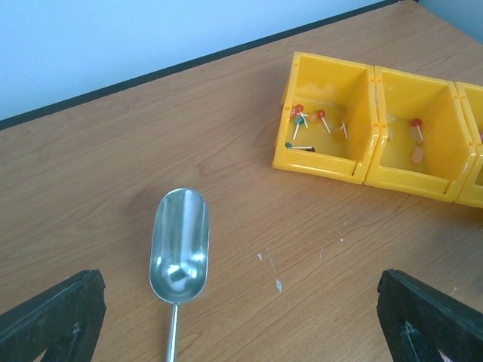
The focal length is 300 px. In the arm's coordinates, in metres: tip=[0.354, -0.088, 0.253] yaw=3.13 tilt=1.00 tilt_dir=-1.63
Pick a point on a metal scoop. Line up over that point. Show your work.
Metal scoop: at (178, 268)
Going straight down, the gripper lands at: (221, 343)
Error right in the picture: about -0.048 m
Error up in the picture: about 0.066 m
Picture right, in the arm's axes = (cos(yaw), sin(yaw)) = (cos(3.13), sin(3.13)) = (-1.000, 0.012)
Picture up, in the arm's axes = (-sin(yaw), cos(yaw)) = (-0.012, -1.000)
Move = error right * picture right + error up * picture up = -0.048 * (-1.000, 0.012) + 0.066 * (-0.012, -1.000) = (0.047, -0.067) m
New position = tip + move = (0.354, -0.088) + (0.047, -0.067) = (0.401, -0.155) m
Length of the move = sqrt(0.047^2 + (-0.067)^2) = 0.082 m
Lined up before the move (within 0.02 m)? 0.082 >= 0.02, so no
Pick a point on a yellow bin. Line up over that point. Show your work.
Yellow bin: at (435, 173)
Going straight down, the gripper lands at: (221, 343)
Error right in the picture: about 0.294 m
Error up in the picture: about 0.212 m
Picture right, in the arm's axes = (cos(yaw), sin(yaw)) = (cos(3.13), sin(3.13)) = (-1.000, 0.012)
Picture up, in the arm's axes = (-sin(yaw), cos(yaw)) = (-0.012, -1.000)
Move = error right * picture right + error up * picture up = 0.294 * (-1.000, 0.012) + 0.212 * (-0.012, -1.000) = (-0.297, -0.208) m
New position = tip + move = (0.354, -0.088) + (-0.297, -0.208) = (0.057, -0.296) m
Length of the move = sqrt((-0.297)^2 + (-0.208)^2) = 0.363 m
Lined up before the move (within 0.02 m)? 0.363 >= 0.02, so no
